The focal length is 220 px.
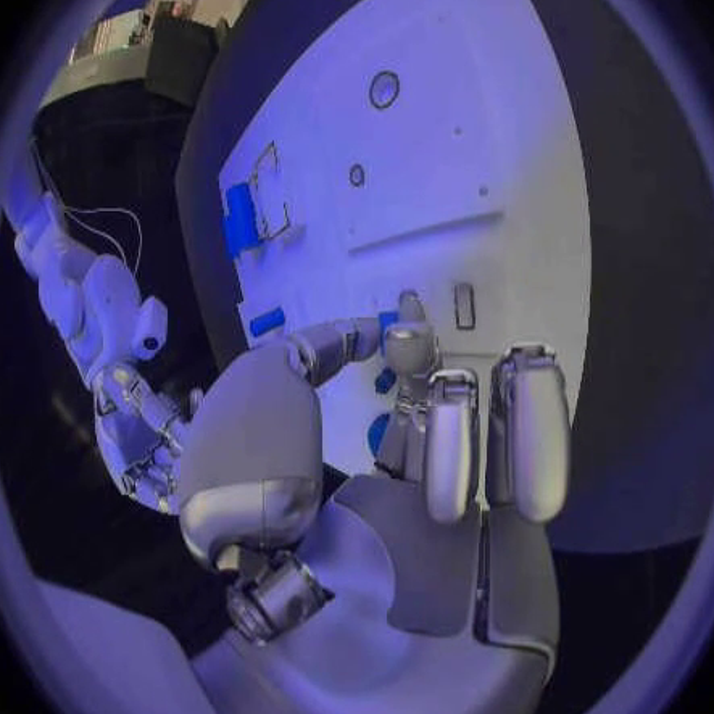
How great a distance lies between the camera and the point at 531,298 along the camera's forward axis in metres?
0.097

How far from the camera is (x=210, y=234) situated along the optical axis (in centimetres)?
31.8

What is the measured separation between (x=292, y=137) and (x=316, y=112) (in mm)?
33

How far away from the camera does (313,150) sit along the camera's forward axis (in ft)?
0.475

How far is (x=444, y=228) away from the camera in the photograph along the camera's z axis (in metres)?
0.114

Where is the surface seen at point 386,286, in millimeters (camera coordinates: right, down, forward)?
(20, -40, 149)

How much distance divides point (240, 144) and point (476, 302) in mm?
291

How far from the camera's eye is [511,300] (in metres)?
0.104

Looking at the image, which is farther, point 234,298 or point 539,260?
point 234,298

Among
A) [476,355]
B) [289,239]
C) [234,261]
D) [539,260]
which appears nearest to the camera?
[539,260]

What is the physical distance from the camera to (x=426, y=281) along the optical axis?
13.0 centimetres

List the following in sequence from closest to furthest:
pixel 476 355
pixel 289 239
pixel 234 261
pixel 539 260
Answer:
pixel 539 260, pixel 476 355, pixel 289 239, pixel 234 261

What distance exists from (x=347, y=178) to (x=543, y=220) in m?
0.127

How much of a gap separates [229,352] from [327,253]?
13.33 inches

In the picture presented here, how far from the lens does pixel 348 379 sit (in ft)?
0.685

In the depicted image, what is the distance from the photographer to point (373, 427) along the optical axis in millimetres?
200

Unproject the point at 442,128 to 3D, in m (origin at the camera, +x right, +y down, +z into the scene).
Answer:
(0.047, -0.103, 0.091)

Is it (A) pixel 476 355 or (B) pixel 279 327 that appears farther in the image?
(B) pixel 279 327

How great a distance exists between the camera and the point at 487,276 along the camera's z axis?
0.108m

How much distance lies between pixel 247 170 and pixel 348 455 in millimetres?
301

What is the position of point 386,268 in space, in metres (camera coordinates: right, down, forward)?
(0.020, -0.049, 0.145)

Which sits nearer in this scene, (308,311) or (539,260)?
(539,260)

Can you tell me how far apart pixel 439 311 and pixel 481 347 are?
0.032m
